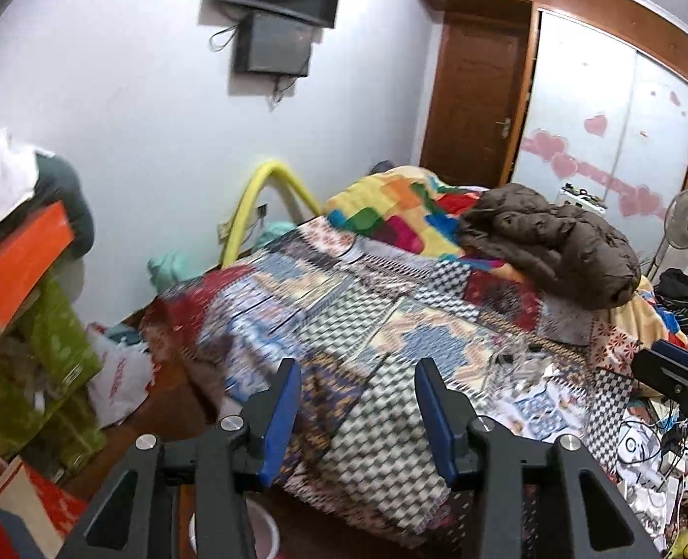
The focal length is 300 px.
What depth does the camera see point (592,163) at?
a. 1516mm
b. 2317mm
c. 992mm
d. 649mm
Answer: a.
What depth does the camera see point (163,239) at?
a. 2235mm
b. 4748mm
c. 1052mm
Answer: c.
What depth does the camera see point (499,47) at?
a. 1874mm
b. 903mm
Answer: a.
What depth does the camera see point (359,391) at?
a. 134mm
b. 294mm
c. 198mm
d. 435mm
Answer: d.
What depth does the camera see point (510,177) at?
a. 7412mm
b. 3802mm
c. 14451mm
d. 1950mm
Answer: d.
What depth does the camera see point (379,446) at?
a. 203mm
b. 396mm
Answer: b.
